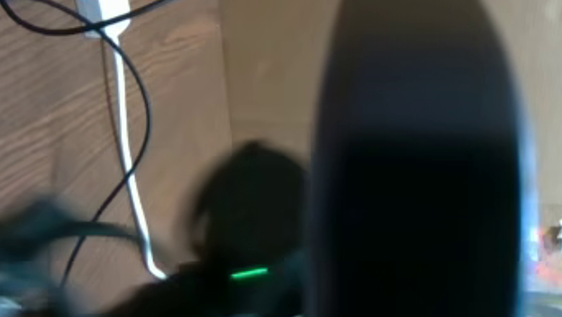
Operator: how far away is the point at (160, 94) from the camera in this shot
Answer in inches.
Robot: ~28.8 inches.
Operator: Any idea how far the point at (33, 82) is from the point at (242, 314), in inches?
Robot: ~12.7 inches.
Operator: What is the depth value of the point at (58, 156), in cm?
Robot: ~52.1 centimetres.
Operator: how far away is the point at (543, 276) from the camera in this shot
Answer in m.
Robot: ~1.101 metres.
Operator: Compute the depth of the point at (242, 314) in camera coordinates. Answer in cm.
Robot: ~26.0 centimetres.
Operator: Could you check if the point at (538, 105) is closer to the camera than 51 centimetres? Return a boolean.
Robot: False
